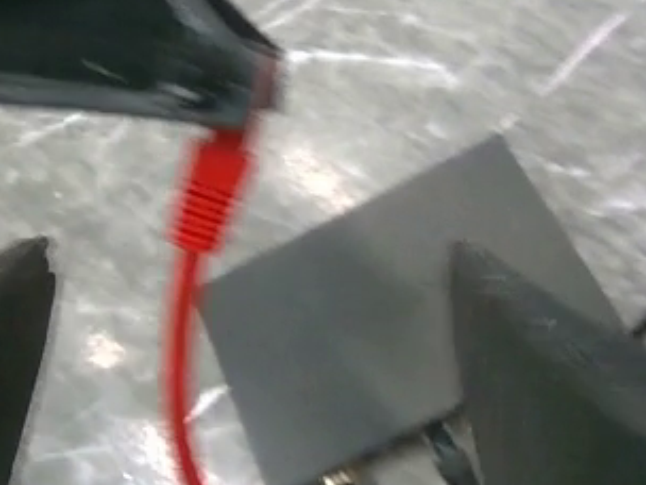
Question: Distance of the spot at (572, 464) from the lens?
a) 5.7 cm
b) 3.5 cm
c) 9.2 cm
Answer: c

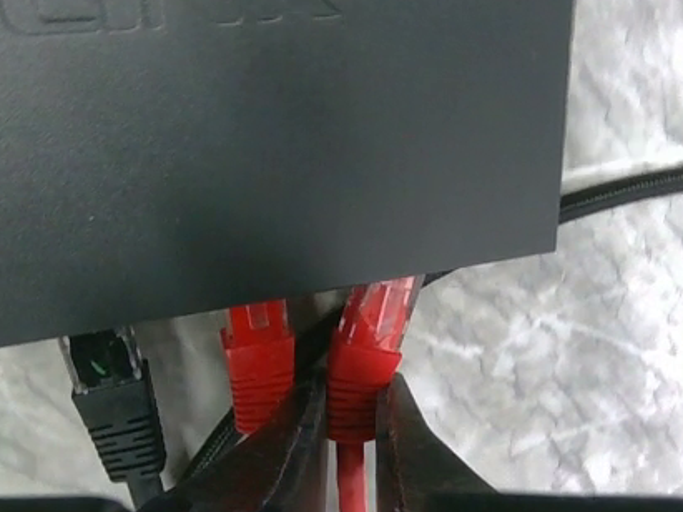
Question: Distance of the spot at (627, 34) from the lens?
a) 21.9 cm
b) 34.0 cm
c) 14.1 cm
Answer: c

